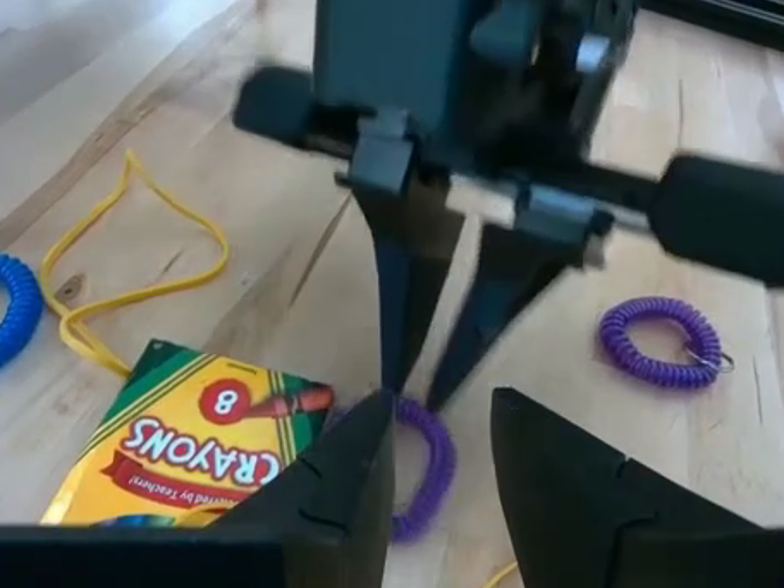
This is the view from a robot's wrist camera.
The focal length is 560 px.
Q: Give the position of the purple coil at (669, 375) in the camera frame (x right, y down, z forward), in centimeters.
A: 11.7, 2.7, 23.8
